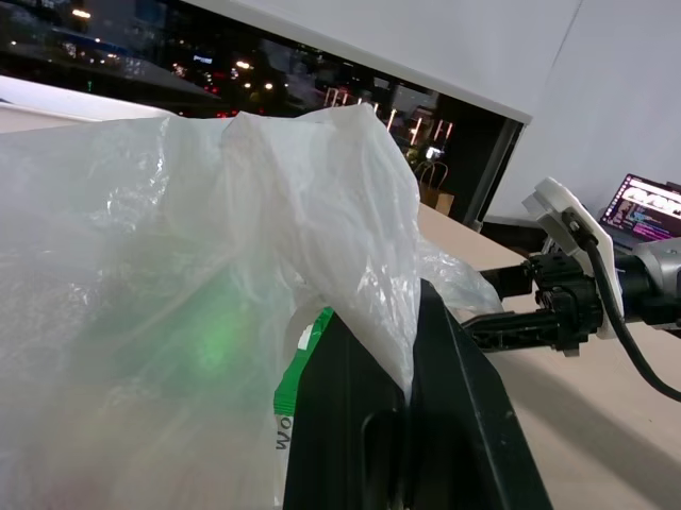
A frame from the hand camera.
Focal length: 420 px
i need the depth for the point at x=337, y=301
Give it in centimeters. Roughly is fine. 6 centimeters
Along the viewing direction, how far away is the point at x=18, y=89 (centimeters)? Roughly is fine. 41 centimeters
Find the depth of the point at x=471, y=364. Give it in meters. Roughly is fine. 0.06 meters
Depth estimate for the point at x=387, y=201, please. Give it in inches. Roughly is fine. 3 inches
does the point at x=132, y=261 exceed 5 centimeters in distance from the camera Yes
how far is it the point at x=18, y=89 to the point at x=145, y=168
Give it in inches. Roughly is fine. 17 inches
